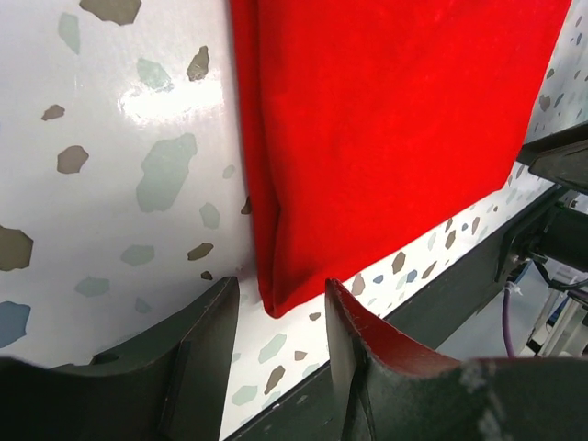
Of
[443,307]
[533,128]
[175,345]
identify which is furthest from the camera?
[443,307]

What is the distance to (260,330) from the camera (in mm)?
178

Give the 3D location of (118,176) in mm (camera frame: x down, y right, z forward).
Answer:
(-13, -53, 103)

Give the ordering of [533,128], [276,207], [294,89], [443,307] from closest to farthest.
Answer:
[294,89], [276,207], [533,128], [443,307]

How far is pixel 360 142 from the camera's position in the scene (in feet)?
0.47

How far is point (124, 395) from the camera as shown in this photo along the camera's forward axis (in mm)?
49

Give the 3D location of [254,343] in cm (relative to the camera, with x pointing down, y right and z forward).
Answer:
(6.0, -2.3, 18.0)

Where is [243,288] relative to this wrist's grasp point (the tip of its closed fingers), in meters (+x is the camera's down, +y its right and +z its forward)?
(0.004, -0.016, 0.009)

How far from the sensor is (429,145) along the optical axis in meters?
0.18

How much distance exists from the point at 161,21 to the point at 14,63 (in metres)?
0.04

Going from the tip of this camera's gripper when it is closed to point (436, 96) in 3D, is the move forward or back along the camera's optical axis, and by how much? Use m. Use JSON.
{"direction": "forward", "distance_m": 0.020}

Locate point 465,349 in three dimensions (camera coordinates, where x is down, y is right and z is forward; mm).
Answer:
(163, 214, 459)

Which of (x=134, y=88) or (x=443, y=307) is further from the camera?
(x=443, y=307)

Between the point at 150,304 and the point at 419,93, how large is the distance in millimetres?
141

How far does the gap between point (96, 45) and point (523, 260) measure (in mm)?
487

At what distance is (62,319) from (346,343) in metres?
0.09

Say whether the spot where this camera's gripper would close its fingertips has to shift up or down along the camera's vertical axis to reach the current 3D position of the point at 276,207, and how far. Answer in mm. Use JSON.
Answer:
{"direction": "up", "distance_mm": 31}

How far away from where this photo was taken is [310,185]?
13.5 cm

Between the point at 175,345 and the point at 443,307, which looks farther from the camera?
the point at 443,307

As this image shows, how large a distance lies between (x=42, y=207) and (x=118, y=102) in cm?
3.4

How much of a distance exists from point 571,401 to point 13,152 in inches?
4.42

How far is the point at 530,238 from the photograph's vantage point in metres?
0.40

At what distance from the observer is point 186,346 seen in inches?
3.07

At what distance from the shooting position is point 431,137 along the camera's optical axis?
0.587 ft

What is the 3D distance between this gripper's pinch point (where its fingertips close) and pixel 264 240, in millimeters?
19

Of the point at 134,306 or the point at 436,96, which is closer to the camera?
the point at 134,306

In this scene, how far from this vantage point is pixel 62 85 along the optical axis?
8.5cm
